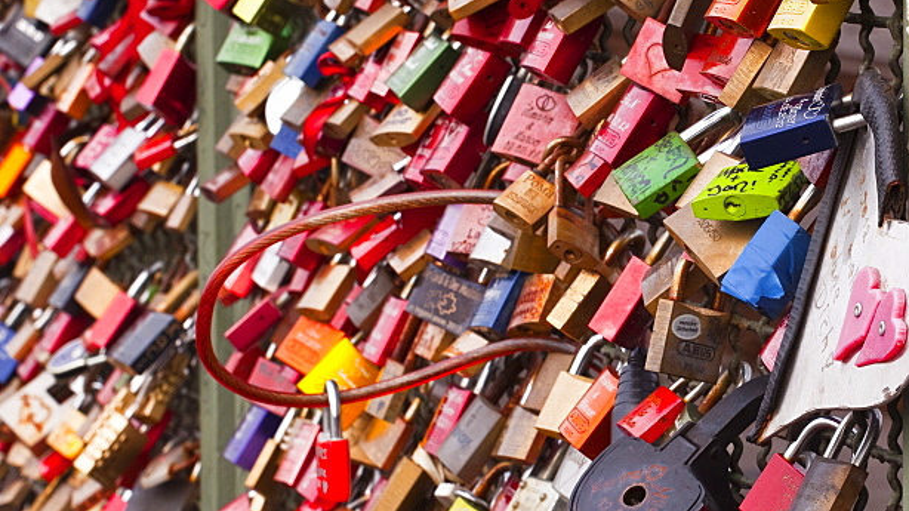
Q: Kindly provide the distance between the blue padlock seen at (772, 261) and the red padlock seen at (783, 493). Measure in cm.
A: about 10.4 cm
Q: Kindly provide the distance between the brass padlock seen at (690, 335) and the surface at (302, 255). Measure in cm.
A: about 41.5 cm
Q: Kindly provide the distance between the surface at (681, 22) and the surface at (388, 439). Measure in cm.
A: about 35.8 cm
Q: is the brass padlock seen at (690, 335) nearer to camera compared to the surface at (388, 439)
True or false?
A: true
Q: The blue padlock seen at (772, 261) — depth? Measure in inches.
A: about 40.3 in
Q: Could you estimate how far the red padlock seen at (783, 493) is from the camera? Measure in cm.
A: about 103.3 cm
